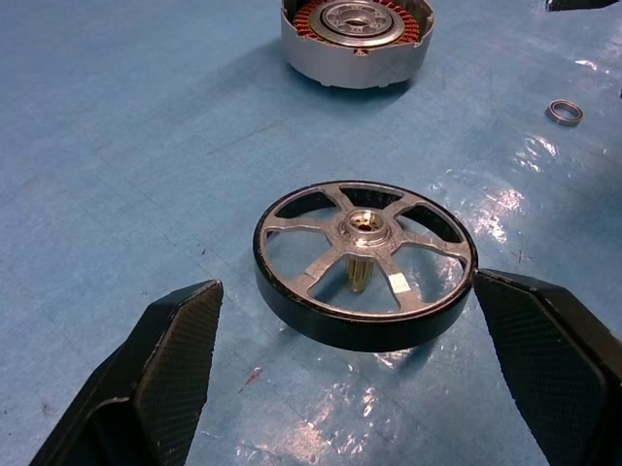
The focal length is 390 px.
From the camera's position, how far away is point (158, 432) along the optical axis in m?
0.065

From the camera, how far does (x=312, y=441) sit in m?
0.126

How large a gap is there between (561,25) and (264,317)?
0.333 meters

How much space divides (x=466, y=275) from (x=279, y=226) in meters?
0.070

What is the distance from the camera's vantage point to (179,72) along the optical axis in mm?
247

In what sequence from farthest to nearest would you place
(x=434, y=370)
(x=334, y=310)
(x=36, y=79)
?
(x=36, y=79) → (x=434, y=370) → (x=334, y=310)

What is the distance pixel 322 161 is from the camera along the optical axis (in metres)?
0.204

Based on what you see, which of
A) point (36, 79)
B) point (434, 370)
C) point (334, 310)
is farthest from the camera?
point (36, 79)

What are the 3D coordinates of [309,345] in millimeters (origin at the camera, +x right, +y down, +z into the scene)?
(-1, 42, 146)

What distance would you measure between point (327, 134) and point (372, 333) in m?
0.135

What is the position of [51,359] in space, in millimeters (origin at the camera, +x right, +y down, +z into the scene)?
(-96, 46, 137)

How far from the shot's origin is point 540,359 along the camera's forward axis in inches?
2.94

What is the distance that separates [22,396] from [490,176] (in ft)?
0.746

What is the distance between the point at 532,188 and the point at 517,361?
14.5 cm

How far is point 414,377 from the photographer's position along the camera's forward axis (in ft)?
0.457

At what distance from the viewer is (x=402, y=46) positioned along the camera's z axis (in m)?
0.216

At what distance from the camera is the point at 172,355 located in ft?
0.234

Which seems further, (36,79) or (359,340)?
(36,79)

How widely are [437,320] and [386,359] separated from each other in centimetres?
3.5

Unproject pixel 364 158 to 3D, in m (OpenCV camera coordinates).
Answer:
(0.028, -0.042, 0.206)

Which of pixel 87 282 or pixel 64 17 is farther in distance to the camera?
pixel 64 17

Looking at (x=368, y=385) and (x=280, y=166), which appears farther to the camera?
(x=280, y=166)

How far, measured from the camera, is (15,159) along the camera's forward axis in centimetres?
19.7
